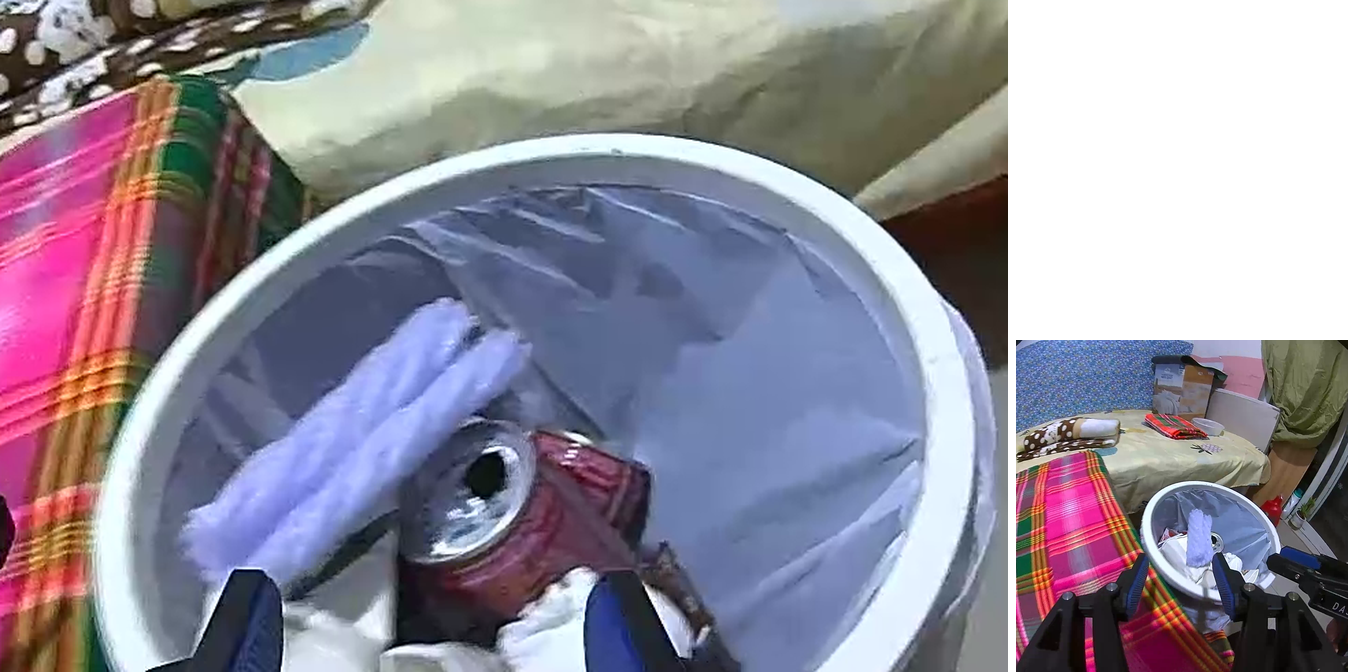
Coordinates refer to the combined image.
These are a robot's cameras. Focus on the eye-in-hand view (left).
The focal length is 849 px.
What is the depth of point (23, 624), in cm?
22.4
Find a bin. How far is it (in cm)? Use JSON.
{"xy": [945, 357], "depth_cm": 18.0}
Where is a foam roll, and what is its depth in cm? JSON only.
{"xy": [357, 438], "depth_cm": 22.8}
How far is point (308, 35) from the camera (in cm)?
66.9
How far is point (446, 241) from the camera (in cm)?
31.3
